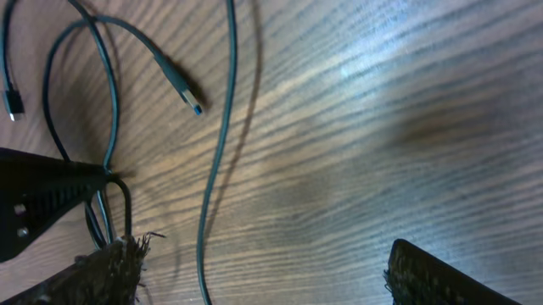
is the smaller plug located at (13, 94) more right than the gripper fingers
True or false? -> False
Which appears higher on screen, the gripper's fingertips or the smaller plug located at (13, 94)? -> In the picture, the smaller plug located at (13, 94) appears higher than the gripper's fingertips.
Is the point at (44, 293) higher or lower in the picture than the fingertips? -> The point at (44, 293) is lower in the picture.
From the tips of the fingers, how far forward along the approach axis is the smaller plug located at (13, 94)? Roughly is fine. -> Looks like 19cm.
